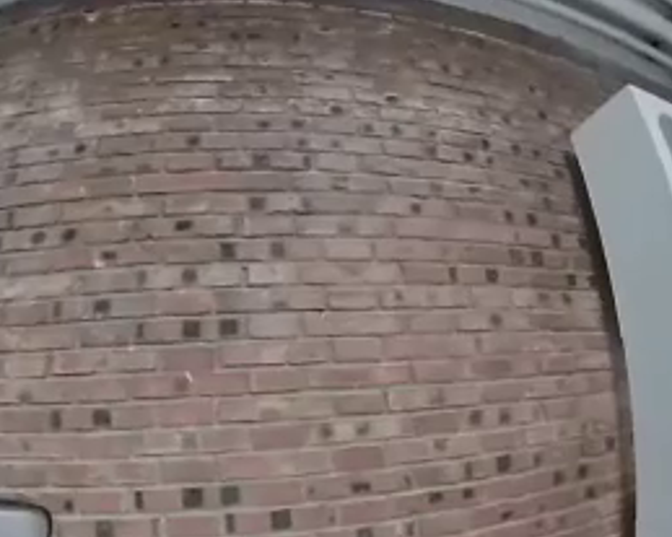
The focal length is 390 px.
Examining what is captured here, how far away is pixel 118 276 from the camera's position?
2.596 ft

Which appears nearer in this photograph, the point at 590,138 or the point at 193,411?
the point at 193,411

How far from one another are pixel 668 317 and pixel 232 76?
50.15 inches

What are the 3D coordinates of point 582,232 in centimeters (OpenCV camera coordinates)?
(74.4, -13.9, 111.6)

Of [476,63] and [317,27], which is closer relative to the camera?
[317,27]

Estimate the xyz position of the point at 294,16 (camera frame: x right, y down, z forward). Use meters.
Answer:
(-0.121, -0.809, 1.203)

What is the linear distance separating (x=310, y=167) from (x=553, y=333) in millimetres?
758

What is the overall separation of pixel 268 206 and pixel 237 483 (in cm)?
62.1

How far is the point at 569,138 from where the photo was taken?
1.264m

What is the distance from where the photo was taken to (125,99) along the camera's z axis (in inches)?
38.14

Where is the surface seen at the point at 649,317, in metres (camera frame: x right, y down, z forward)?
(0.802, 0.083, 0.857)

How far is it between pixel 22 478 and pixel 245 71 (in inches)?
45.28

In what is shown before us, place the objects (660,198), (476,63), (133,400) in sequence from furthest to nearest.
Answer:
(476,63)
(660,198)
(133,400)

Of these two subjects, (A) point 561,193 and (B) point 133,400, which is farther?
(A) point 561,193

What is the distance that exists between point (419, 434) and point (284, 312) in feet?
1.315

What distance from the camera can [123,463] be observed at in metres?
0.647

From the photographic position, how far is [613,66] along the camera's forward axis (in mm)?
1581

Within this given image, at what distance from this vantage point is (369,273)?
0.909 metres

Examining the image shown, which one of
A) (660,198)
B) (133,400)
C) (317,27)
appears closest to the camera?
(133,400)

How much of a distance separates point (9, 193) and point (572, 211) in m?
1.546

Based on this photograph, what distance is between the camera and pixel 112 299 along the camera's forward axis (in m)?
0.770

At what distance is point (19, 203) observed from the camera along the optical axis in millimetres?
809

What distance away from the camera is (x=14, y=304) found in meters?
0.719
